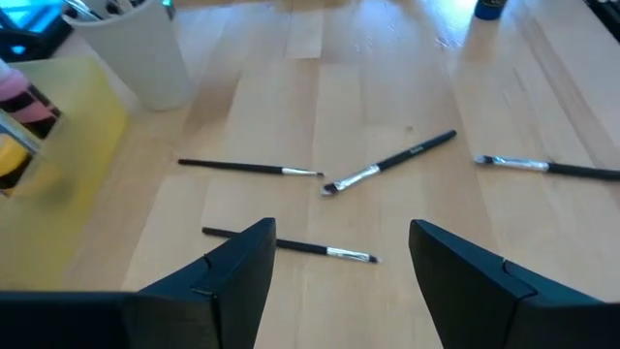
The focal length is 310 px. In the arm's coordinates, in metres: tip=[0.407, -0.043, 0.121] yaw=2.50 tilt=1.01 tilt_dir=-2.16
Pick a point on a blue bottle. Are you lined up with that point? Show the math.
Blue bottle: pixel (489, 15)
Going straight down, the gripper lands at: (343, 321)
Gap right in the picture: about 0.199 m
Gap up in the picture: about 0.341 m
Picture right, in the arm's axes = (cos(yaw), sin(yaw)) = (cos(2.50), sin(2.50)) = (-0.801, 0.598)
Picture up, in the arm's axes = (-sin(yaw), cos(yaw)) = (-0.598, -0.801)
Move = gap right * picture right + gap up * picture up = 0.199 * (-0.801, 0.598) + 0.341 * (-0.598, -0.801) = (-0.363, -0.154) m
Goal = tip + move = (0.407, -0.043) + (-0.363, -0.154) = (0.044, -0.197) m
Distance to move = sqrt((-0.363)^2 + (-0.154)^2) = 0.394 m
Lined up (within 0.02 m)? 0.394 >= 0.02, so no
